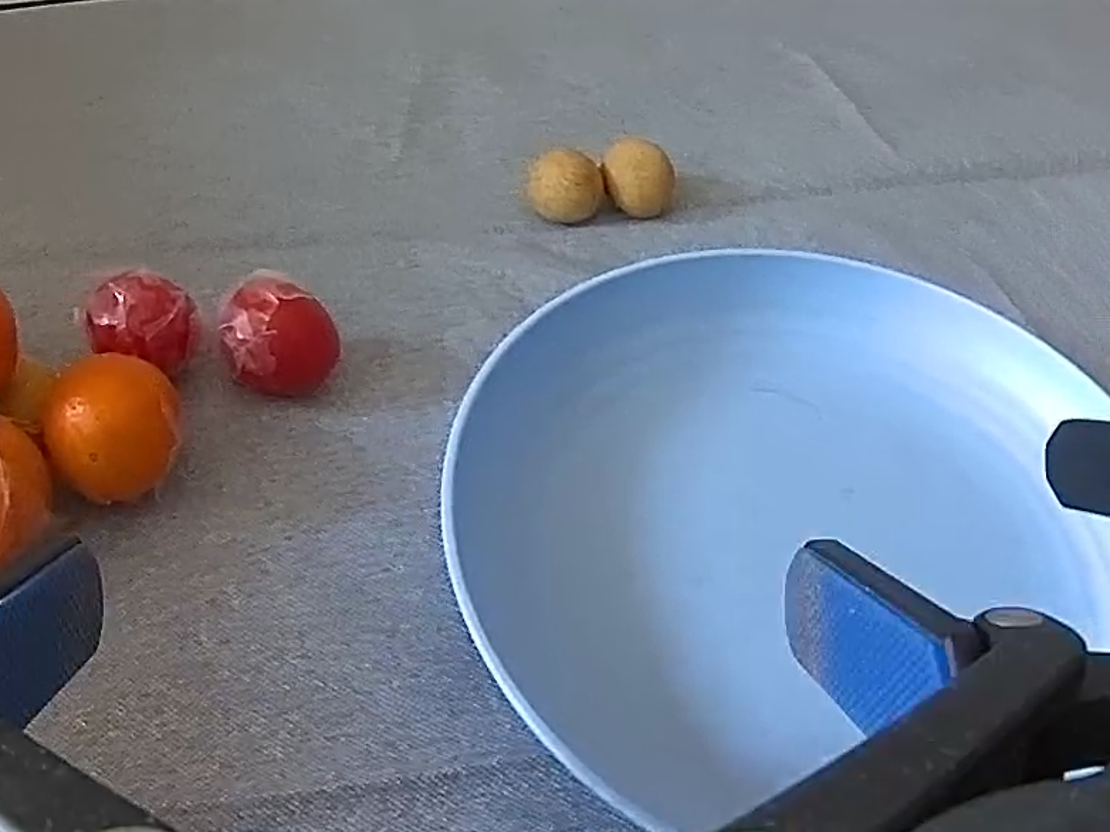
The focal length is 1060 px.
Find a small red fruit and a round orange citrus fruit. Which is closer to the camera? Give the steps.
Small red fruit: at (278, 337), depth ≈ 27.7 cm
Round orange citrus fruit: at (112, 413), depth ≈ 23.8 cm
Depths: 23.8 < 27.7
Answer: round orange citrus fruit
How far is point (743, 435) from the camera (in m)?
0.28
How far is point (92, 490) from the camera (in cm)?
24.0
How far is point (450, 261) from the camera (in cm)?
34.1
